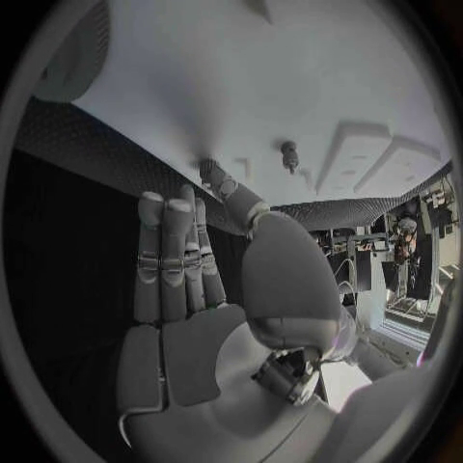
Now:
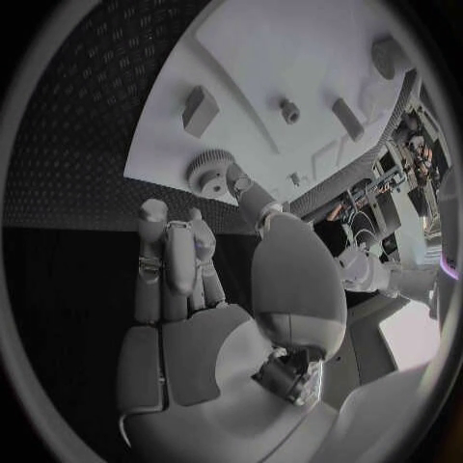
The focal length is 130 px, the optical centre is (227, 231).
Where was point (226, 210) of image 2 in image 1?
[145, 163]
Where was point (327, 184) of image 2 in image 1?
[323, 210]
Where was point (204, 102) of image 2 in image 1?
moved
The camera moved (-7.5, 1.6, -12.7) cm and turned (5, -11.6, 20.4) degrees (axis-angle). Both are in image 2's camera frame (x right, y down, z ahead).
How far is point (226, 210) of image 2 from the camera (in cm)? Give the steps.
In image 1: (145, 163)
Lens distortion: too large to triangulate
Depth: about 26.9 cm
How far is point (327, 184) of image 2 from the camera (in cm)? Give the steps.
In image 1: (323, 210)
Lens distortion: too large to triangulate
Depth: about 34.6 cm
